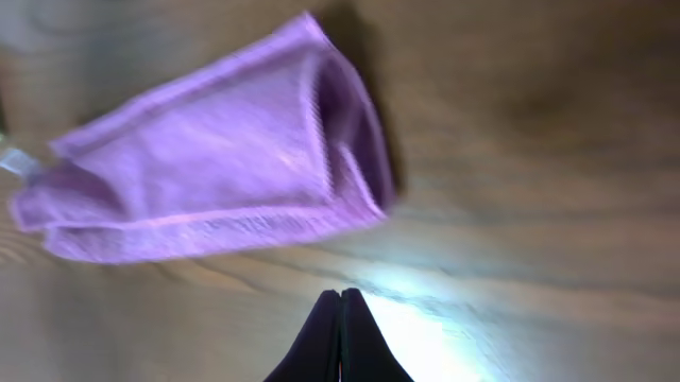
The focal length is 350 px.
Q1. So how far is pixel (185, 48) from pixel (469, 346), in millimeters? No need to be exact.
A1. about 251 mm

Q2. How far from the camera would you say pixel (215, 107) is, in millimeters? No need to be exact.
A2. about 198 mm

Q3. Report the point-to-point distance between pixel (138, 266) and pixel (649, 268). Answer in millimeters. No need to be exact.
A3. about 326 mm

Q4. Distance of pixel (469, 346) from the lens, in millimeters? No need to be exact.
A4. about 163 mm

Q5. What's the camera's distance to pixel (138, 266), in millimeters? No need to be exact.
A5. about 286 mm

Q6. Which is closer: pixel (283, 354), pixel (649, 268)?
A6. pixel (649, 268)

